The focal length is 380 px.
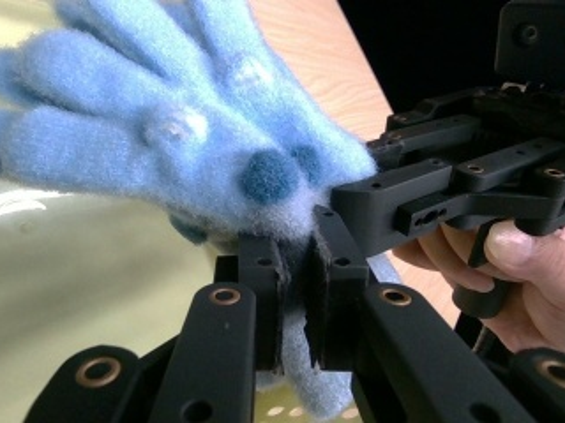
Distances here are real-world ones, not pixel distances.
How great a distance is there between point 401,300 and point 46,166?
0.073 metres

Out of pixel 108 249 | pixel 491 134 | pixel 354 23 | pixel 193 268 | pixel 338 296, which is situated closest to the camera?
pixel 338 296

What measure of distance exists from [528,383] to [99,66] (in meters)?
0.094

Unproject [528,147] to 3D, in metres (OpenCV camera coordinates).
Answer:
(0.087, -0.023, 0.143)

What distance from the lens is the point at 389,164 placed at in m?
0.149

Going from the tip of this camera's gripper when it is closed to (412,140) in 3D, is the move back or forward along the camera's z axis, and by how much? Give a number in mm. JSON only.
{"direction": "forward", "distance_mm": 42}

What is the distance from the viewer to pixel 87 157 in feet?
0.252

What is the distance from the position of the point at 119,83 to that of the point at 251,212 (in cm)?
4.1

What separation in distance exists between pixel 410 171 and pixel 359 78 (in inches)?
20.80

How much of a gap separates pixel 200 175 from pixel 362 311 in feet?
0.149

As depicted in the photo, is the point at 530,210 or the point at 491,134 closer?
the point at 530,210

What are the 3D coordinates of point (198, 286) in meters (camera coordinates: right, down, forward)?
(-0.051, 0.045, 0.227)

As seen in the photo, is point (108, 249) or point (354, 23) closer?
point (108, 249)

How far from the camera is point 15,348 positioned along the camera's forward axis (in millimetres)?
149

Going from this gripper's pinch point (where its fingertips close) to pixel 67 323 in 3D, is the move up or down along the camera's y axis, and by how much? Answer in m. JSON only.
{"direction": "down", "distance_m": 0.044}

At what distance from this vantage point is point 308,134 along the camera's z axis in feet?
0.340

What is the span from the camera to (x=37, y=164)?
0.073 m

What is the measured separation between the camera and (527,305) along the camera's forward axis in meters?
0.192

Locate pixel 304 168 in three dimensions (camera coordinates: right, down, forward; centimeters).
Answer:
(0.6, -1.2, 10.4)

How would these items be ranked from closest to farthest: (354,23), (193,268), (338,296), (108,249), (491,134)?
(338,296), (491,134), (108,249), (193,268), (354,23)

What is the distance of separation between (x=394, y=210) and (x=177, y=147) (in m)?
0.061

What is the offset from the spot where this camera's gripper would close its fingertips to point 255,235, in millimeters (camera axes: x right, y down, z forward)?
(-7, -2, -23)

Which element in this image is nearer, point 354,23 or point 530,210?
point 530,210

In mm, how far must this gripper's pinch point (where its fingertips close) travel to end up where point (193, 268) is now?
130

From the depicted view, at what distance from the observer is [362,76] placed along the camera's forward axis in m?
0.627

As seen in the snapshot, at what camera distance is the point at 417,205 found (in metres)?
0.118

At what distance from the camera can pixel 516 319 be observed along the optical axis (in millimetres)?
203
